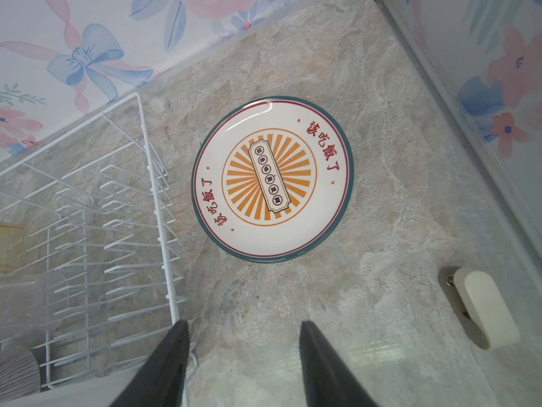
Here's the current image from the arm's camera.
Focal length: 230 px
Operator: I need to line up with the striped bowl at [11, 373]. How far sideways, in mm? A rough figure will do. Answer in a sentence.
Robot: The off-center distance of the striped bowl at [11, 373] from the gripper centerline is 313 millimetres left.
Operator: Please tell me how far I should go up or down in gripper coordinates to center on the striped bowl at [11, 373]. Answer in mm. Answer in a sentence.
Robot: The up/down offset of the striped bowl at [11, 373] from the tool axis, in the tool frame, is 245 millimetres down.
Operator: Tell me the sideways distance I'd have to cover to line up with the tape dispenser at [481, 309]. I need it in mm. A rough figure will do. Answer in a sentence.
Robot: The lateral move that lines the hand up with the tape dispenser at [481, 309] is 204 millimetres right.
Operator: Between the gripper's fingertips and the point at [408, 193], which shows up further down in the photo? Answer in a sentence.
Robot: The gripper's fingertips are further down in the photo.
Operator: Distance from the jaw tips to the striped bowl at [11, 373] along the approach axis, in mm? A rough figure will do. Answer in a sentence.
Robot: Along where the gripper points, the separation between its tips and the striped bowl at [11, 373] is 120 millimetres.
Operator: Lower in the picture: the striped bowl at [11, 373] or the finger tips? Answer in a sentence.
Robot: The striped bowl at [11, 373] is lower in the picture.
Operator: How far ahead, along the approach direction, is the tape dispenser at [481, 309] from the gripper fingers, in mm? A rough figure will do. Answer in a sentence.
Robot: The approach-axis offset between the TCP and the tape dispenser at [481, 309] is 71 millimetres.
